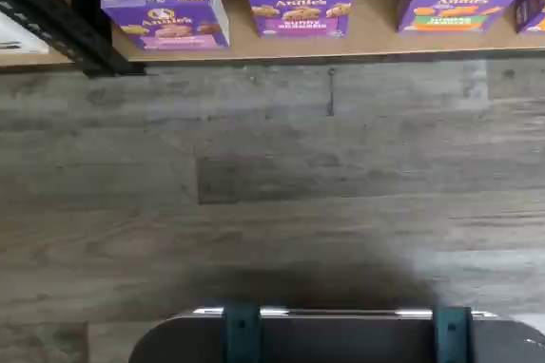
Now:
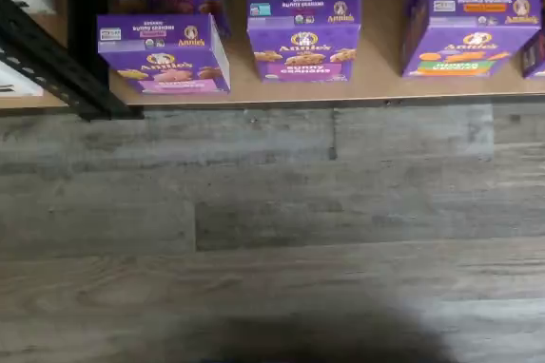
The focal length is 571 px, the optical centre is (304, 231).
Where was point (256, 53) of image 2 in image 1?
[254, 8]
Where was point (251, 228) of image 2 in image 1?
[251, 182]
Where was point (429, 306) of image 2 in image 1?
[422, 257]
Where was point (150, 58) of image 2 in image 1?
[151, 13]
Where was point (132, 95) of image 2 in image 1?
[134, 51]
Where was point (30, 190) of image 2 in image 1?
[39, 145]
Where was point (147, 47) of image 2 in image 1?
[148, 3]
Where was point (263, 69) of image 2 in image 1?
[261, 25]
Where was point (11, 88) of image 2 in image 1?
[18, 45]
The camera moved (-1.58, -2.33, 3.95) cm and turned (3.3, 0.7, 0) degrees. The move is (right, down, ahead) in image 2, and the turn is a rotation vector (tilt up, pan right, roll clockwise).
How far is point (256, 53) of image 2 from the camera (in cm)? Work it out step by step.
In image 1: (254, 8)
Lens distortion: small
With the camera's turn undone = (254, 8) rotated by (-3.3, -0.7, 0) degrees = (248, 45)
Parallax in x = 248 - 256 = -8 px, too small to triangulate
Depth: about 77.6 cm
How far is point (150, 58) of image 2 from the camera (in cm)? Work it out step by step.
In image 1: (151, 13)
Lens distortion: small
With the camera's turn undone = (151, 13) rotated by (-3.3, -0.7, 0) degrees = (147, 49)
Parallax in y = 49 - 58 = -9 px, too small to triangulate
Depth: about 72.4 cm
